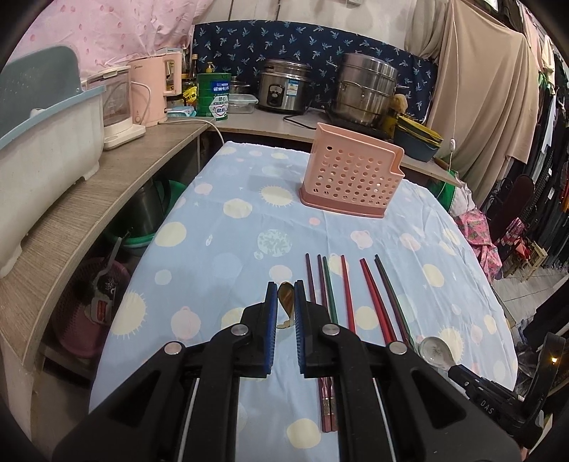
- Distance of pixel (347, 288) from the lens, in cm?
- Approximately 27.9cm
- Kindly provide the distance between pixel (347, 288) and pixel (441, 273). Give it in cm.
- Approximately 21.5cm
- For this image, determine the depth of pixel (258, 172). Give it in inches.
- Approximately 18.1in
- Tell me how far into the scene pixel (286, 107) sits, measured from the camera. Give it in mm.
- Approximately 866mm
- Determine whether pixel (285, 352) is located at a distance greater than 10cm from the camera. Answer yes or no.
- Yes
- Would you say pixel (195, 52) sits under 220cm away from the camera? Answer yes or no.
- Yes
